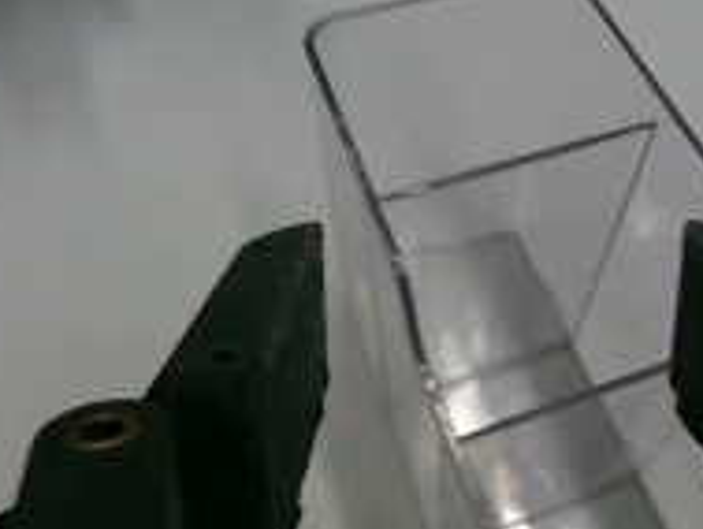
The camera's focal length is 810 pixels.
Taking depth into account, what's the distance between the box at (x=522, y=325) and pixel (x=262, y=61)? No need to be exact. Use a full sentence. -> Measured in 3D, the distance from the box at (x=522, y=325) to pixel (x=262, y=61) is 5 inches.
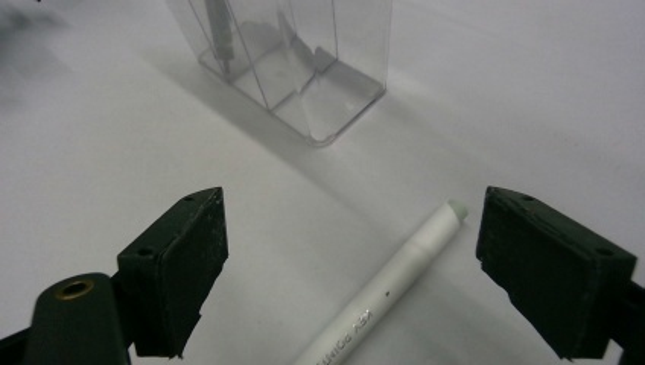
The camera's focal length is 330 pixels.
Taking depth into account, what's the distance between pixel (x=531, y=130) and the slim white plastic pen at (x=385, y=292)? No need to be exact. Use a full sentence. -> Measured in 3D, the distance from pixel (x=531, y=130) to the slim white plastic pen at (x=385, y=292) is 5 inches.
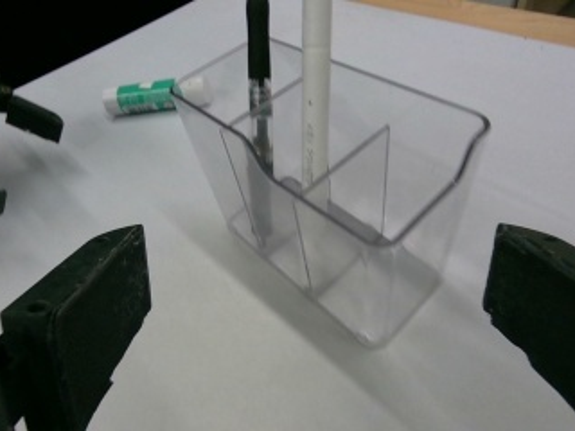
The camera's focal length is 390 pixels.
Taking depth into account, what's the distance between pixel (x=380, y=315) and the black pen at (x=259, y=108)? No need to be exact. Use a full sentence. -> Measured in 3D, the distance from pixel (x=380, y=315) to the black pen at (x=259, y=108) is 4 inches.
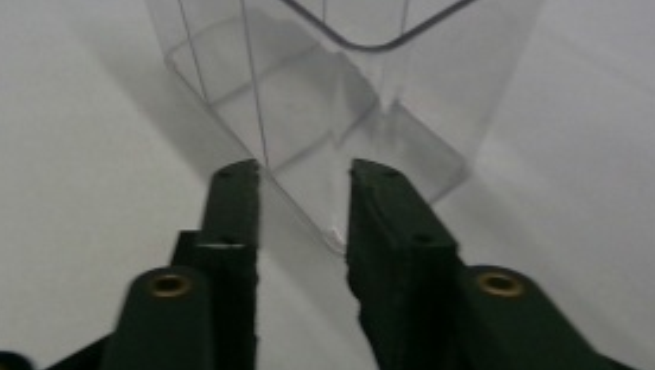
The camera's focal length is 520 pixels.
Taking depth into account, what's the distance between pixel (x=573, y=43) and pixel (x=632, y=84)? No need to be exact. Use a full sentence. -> Measured in 3D, the distance from pixel (x=573, y=43) to pixel (x=632, y=84) is 1 inch.
